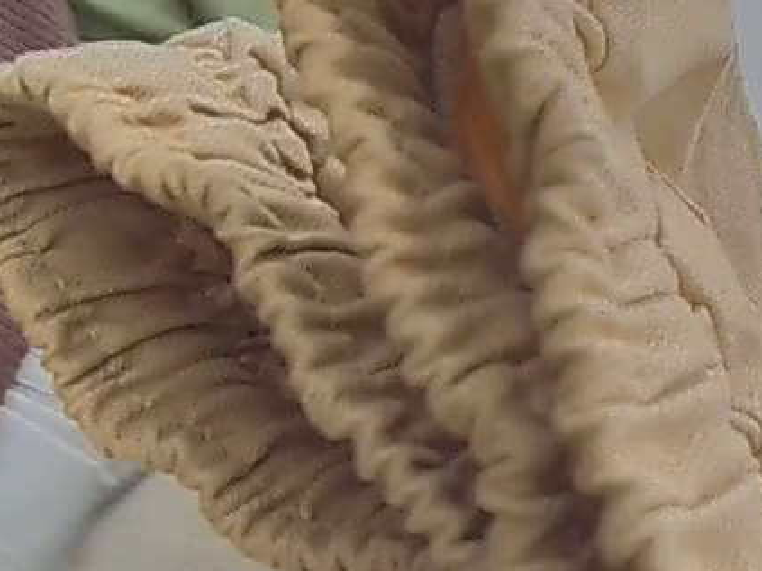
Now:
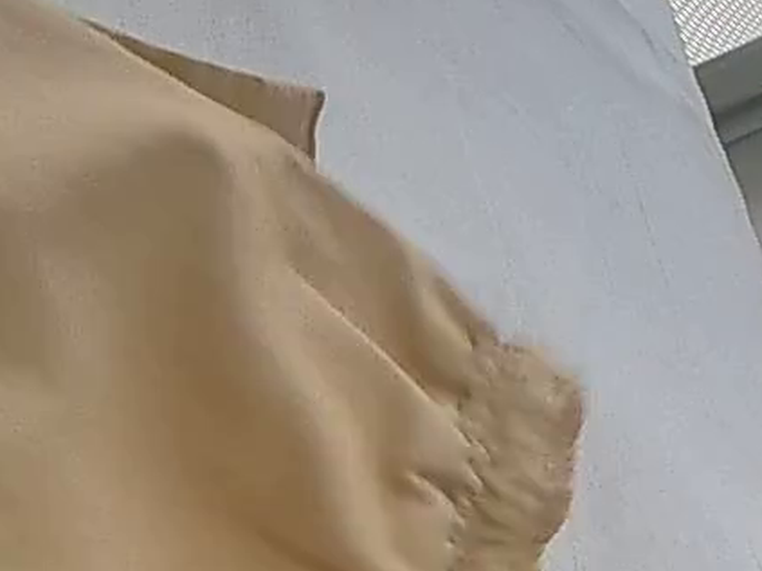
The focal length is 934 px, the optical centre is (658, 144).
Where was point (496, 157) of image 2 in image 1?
out of view
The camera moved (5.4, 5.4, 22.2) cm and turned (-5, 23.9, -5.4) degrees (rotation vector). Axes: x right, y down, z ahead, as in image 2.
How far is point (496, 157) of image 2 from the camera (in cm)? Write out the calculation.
In image 1: out of view, so can't triangulate
Depth by eye ≈ 42.7 cm
